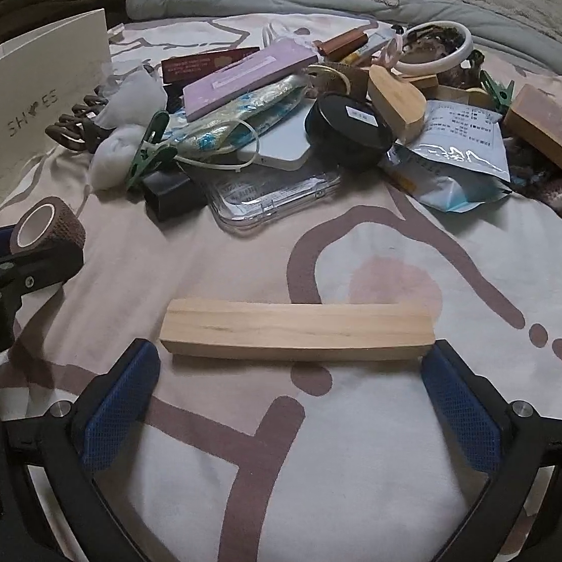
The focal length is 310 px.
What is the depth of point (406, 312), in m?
0.105
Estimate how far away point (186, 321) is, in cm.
10.3
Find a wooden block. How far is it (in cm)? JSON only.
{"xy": [197, 328], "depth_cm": 10.2}
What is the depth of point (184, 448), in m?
0.082
